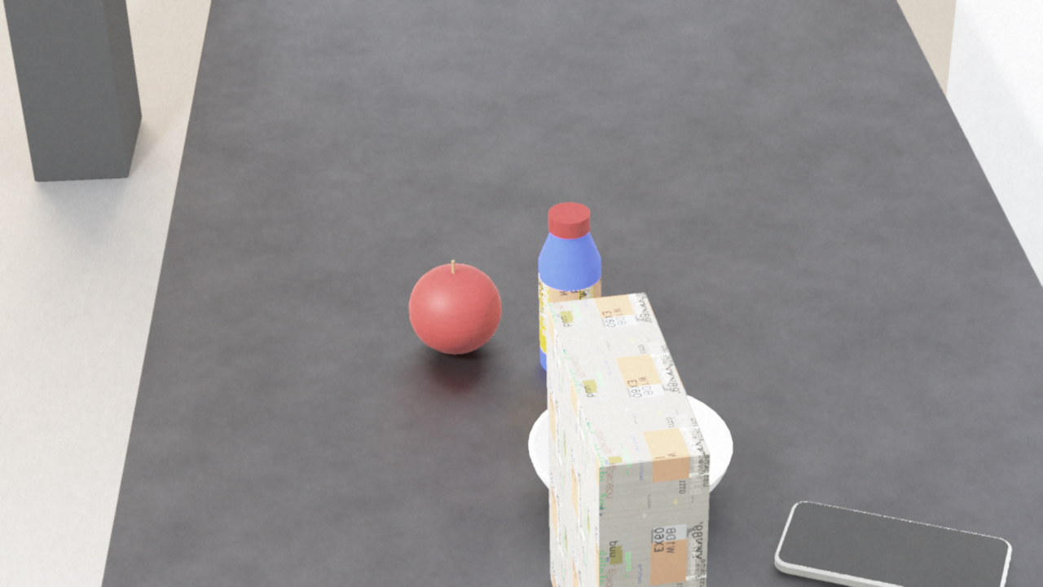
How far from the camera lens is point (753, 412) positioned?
1.443 metres

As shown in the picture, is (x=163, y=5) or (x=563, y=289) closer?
(x=563, y=289)

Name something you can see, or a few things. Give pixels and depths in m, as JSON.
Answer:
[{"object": "phone", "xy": [886, 551], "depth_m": 1.297}]

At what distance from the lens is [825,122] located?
1814mm

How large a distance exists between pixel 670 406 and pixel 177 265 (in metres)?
0.656

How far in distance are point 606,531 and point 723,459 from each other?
29.4 cm

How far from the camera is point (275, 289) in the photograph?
1595mm

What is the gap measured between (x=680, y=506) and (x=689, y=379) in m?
0.414

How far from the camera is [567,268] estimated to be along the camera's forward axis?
1.435 metres

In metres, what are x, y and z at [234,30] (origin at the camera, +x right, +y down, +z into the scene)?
(-0.288, -0.264, 2.006)

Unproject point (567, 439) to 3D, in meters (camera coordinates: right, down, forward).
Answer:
(0.026, 0.084, 1.150)

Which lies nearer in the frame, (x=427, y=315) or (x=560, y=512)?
(x=560, y=512)

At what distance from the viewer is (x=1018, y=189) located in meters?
2.111

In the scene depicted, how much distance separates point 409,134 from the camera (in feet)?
5.942

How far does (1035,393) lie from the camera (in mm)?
1455

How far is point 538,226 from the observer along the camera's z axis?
5.479 feet

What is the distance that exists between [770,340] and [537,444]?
245mm

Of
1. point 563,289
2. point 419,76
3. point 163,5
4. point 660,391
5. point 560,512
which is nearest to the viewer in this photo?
point 660,391
